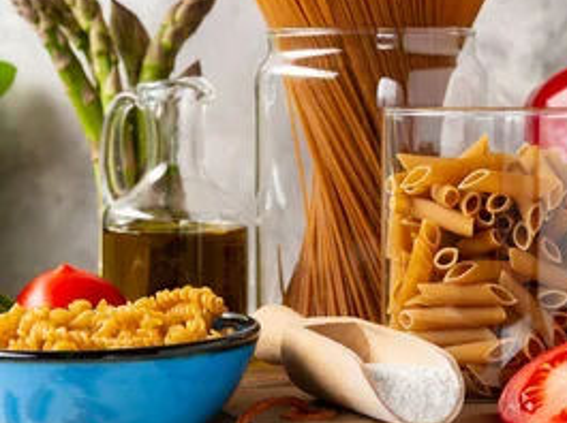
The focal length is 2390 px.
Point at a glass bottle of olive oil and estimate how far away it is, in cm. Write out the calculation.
Pixel: (167, 199)
Endpoints: (142, 84), (187, 285)
Span in pixels = √((187 − 142)² + (285 − 84)²) = 206 px
Actual span ≈ 6.6 cm
Distance from the camera = focal length × actual span ÷ span in pixels = 2390 × 6.6 ÷ 206 = 76.6 cm
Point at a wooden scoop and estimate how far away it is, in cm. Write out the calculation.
Pixel: (347, 359)
Endpoints: (262, 334), (463, 394)
Span in pixels = √((463 − 262)² + (394 − 334)²) = 210 px
Actual span ≈ 5.6 cm
Distance from the camera = focal length × actual span ÷ span in pixels = 2390 × 5.6 ÷ 210 = 63.7 cm
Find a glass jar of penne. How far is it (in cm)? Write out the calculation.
Pixel: (495, 229)
Endpoints: (471, 396), (514, 110)
Span in pixels = √((514 − 471)² + (396 − 110)²) = 289 px
Actual span ≈ 8.0 cm
Distance from the camera = focal length × actual span ÷ span in pixels = 2390 × 8.0 ÷ 289 = 66.2 cm
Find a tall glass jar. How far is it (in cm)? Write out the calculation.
Pixel: (339, 152)
Endpoints: (287, 302), (384, 30)
Span in pixels = √((384 − 287)² + (302 − 30)²) = 289 px
Actual span ≈ 8.8 cm
Distance from the camera = focal length × actual span ÷ span in pixels = 2390 × 8.8 ÷ 289 = 72.8 cm
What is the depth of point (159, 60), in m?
0.90
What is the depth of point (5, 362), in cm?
60.1
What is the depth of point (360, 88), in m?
0.73
